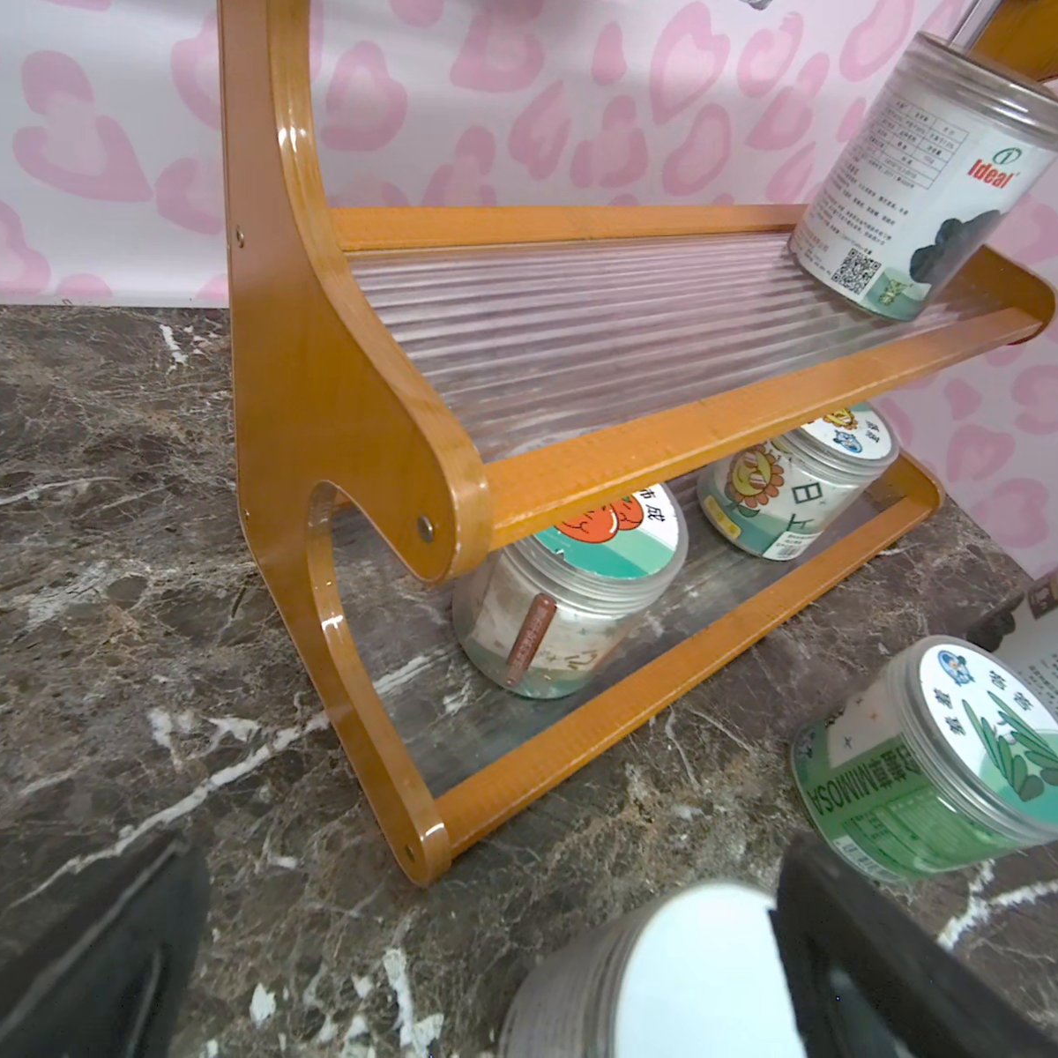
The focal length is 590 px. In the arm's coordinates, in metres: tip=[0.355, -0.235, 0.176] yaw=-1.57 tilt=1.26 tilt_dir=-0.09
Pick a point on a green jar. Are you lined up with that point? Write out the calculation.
Green jar: at (942, 777)
Going straight down, the gripper lands at: (366, 1020)
Error right in the picture ≈ 0.218 m
Error up in the picture ≈ 0.072 m
Picture right, in the arm's axes = (cos(yaw), sin(yaw)) = (cos(-1.57), sin(-1.57)) = (0.001, -1.000)
Picture up, in the arm's axes = (-sin(yaw), cos(yaw)) = (1.000, 0.001)
Move = error right × picture right + error up × picture up = 0.218 × (0.001, -1.000) + 0.072 × (1.000, 0.001) = (0.072, -0.218) m
New position = tip + move = (0.355, -0.235) + (0.072, -0.218) = (0.427, -0.453) m
Distance to move = √(0.072² + (-0.218)²) = 0.230 m
Lined up (within 0.02 m)? 0.230 ≥ 0.02, so no
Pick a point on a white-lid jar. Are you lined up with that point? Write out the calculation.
White-lid jar: at (561, 592)
Going straight down, the gripper lands at: (366, 1020)
Error right in the picture ≈ 0.046 m
Error up in the picture ≈ 0.111 m
Picture right, in the arm's axes = (cos(yaw), sin(yaw)) = (cos(-1.57), sin(-1.57)) = (0.001, -1.000)
Picture up, in the arm's axes = (-sin(yaw), cos(yaw)) = (1.000, 0.001)
Move = error right × picture right + error up × picture up = 0.046 × (0.001, -1.000) + 0.111 × (1.000, 0.001) = (0.111, -0.046) m
New position = tip + move = (0.355, -0.235) + (0.111, -0.046) = (0.466, -0.281) m
Distance to move = √(0.111² + (-0.046)²) = 0.120 m
Lined up (within 0.02 m)? 0.120 ≥ 0.02, so no
